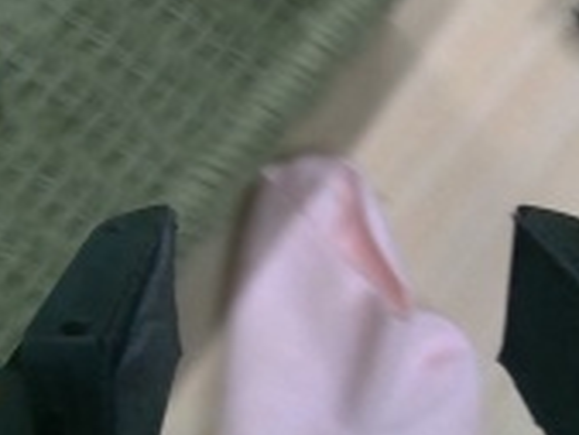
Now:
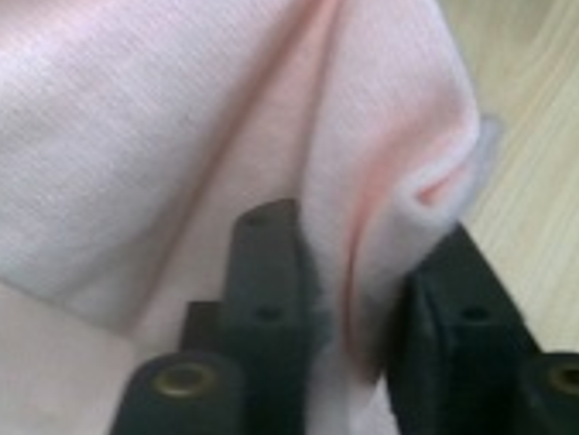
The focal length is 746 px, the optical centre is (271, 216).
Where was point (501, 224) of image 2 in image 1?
out of view
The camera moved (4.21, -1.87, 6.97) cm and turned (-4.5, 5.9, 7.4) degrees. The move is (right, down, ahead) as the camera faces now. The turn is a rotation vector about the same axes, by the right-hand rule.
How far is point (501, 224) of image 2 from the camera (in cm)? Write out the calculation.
In image 1: out of view, so can't triangulate
Depth by eye ≈ 24.2 cm
